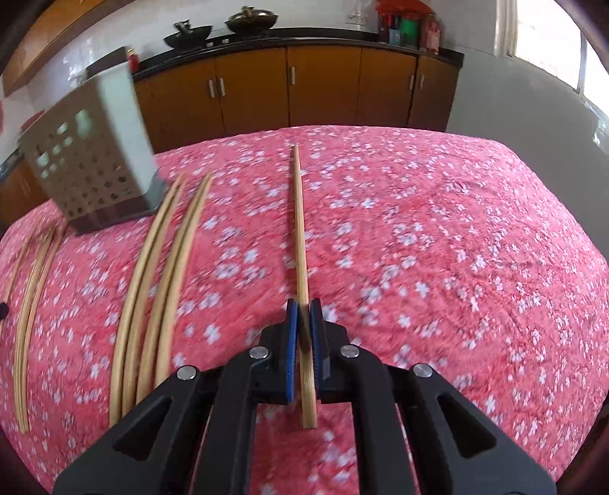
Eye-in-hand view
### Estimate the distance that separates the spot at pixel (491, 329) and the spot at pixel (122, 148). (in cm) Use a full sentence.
The direct distance between the spot at pixel (491, 329) and the spot at pixel (122, 148) works out to 30.0 cm.

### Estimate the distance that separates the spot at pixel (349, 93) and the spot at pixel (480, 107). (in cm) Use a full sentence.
The direct distance between the spot at pixel (349, 93) and the spot at pixel (480, 107) works out to 86.4 cm.

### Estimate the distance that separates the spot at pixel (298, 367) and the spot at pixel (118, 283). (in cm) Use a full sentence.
The direct distance between the spot at pixel (298, 367) and the spot at pixel (118, 283) works out to 14.7 cm.

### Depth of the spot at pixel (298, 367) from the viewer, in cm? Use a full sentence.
The z-distance from the camera to the spot at pixel (298, 367) is 10.9 cm.

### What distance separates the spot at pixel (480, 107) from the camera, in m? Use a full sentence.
Measured from the camera, the spot at pixel (480, 107) is 0.962 m away.

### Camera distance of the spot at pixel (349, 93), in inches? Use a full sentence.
The spot at pixel (349, 93) has a depth from the camera of 44.5 in.

